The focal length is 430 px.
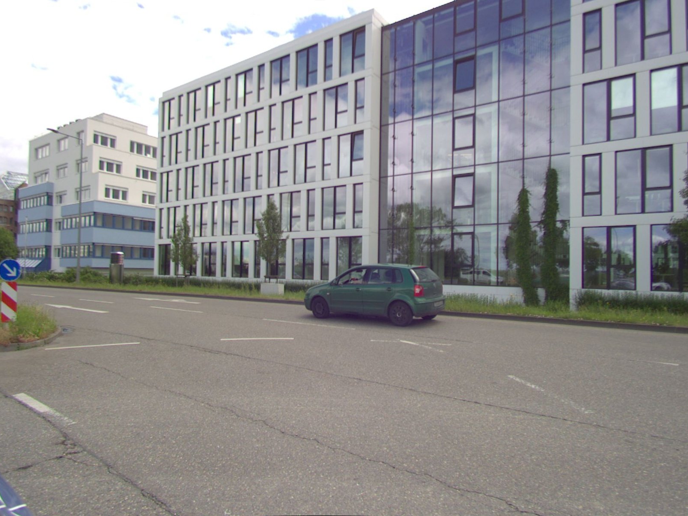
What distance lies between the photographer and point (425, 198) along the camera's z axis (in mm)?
30203

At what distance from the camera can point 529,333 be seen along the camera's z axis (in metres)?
9.05

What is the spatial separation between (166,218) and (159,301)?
26218mm

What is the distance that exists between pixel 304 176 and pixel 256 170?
5.43 meters

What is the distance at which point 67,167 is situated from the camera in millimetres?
57150

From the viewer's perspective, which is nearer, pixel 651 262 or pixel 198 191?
pixel 651 262

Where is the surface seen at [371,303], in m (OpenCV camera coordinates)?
(0.66, 1.08, 10.59)

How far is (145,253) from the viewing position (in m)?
63.4

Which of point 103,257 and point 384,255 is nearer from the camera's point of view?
point 384,255

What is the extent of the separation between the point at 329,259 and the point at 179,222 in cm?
1784

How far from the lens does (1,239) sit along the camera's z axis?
41285 mm

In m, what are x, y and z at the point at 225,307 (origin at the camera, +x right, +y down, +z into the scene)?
(-4.06, 1.65, 14.55)

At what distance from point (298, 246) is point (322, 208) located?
178 inches

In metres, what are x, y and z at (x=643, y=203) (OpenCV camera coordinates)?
(13.80, -2.46, 20.53)

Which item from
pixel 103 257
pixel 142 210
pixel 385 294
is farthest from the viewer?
pixel 142 210

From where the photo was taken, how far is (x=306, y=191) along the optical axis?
104 feet

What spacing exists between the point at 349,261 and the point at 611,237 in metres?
14.9

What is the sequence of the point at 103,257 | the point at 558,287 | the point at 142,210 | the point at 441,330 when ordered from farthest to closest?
1. the point at 142,210
2. the point at 103,257
3. the point at 558,287
4. the point at 441,330

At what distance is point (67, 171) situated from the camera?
56971mm

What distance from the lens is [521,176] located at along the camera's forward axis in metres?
24.8

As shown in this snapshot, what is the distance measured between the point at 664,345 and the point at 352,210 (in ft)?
74.4

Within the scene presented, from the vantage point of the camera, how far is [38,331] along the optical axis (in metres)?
8.00
